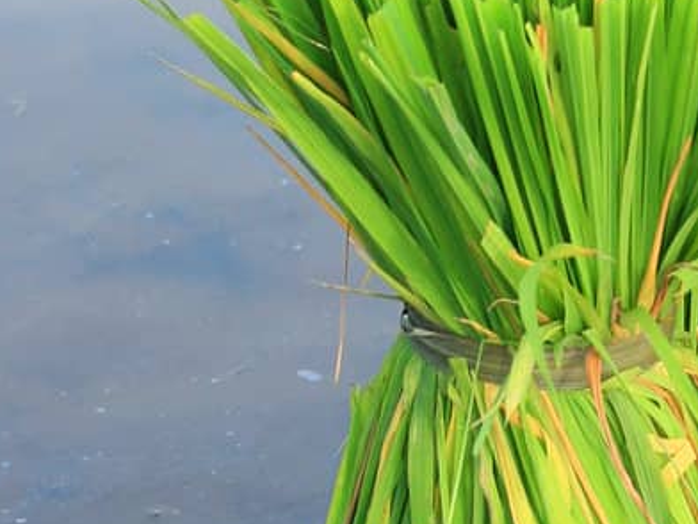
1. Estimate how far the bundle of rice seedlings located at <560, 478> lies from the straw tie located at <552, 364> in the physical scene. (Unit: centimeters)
2.4 centimeters
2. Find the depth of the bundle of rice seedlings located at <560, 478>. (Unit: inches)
28.8 inches
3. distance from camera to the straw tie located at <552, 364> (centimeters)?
72.9 centimeters
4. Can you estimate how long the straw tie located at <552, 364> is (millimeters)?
54 millimeters
